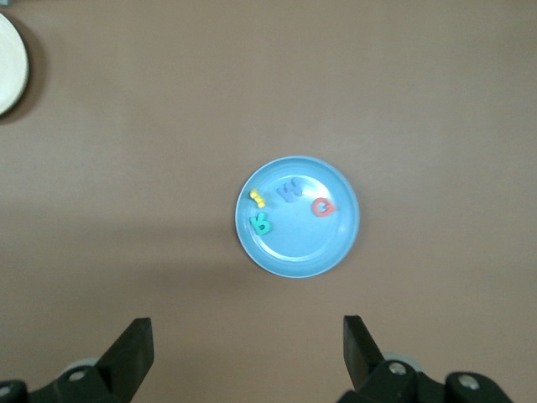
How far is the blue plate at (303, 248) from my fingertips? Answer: 39 cm away.
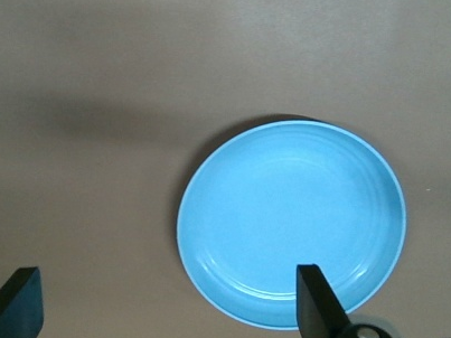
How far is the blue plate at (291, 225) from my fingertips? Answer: 25 cm away.
